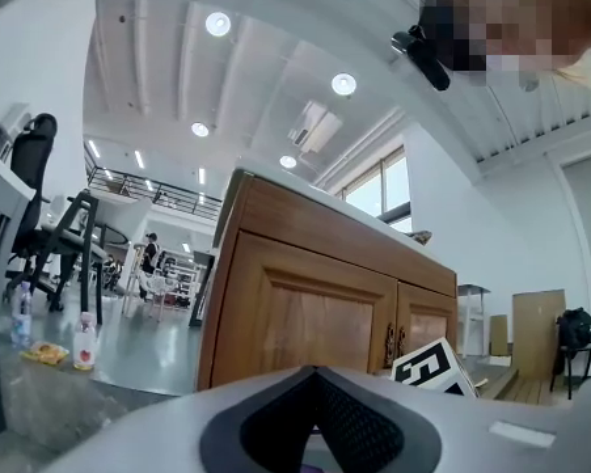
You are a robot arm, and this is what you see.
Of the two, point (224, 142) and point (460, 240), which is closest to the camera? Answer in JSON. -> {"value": "point (460, 240)"}
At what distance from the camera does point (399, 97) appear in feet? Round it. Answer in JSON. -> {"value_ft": 5}
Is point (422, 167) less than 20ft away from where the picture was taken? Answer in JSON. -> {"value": true}
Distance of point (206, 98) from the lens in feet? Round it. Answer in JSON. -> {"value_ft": 15}
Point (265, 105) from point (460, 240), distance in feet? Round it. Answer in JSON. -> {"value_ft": 16}
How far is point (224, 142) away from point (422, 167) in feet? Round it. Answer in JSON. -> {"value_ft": 17}
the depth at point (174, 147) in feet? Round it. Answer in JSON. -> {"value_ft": 17}
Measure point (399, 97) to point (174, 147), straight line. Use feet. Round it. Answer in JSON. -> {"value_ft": 19}
